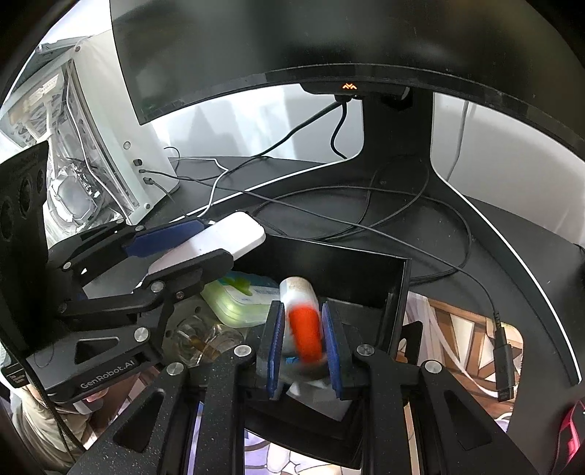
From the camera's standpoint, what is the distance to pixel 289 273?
0.571 ft

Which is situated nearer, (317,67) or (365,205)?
(317,67)

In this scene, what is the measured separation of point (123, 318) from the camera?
0.076 m

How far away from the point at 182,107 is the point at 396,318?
256 millimetres

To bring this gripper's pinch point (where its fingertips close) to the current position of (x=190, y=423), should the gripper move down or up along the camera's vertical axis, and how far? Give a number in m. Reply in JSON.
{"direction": "down", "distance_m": 0.021}

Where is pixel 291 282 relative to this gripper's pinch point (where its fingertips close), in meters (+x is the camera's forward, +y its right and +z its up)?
(0.027, -0.010, 0.016)

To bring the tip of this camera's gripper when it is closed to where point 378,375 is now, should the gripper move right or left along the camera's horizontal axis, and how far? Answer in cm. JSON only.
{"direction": "right", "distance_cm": 2.4}

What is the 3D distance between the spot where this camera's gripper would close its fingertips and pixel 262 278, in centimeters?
5.9

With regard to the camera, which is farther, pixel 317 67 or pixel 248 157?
pixel 248 157

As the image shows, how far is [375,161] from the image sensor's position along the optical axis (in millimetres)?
275

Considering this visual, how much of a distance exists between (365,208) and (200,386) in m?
0.259

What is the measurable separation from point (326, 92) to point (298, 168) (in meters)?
0.262

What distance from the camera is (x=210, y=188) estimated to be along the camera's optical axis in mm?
374

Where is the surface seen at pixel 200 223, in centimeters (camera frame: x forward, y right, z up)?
(15.0, -7.5, 2.2)

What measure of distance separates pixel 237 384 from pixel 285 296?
85mm

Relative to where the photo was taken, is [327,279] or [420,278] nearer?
[327,279]

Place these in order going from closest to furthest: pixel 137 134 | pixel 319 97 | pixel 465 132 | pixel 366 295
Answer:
pixel 366 295 < pixel 465 132 < pixel 137 134 < pixel 319 97

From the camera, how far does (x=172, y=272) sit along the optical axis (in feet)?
0.334

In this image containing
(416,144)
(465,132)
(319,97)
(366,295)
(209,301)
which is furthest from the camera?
(319,97)

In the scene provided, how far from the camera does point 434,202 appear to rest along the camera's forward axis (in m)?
0.256

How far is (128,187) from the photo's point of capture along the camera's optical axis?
0.303 meters

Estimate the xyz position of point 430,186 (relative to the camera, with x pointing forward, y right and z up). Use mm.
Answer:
(252, 167, 87)

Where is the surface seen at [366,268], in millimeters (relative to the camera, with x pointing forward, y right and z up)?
(143, 41, -10)

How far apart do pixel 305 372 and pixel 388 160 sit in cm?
26.5

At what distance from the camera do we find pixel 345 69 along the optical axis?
0.295ft

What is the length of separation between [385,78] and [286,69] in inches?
2.40

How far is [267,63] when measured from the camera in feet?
0.343
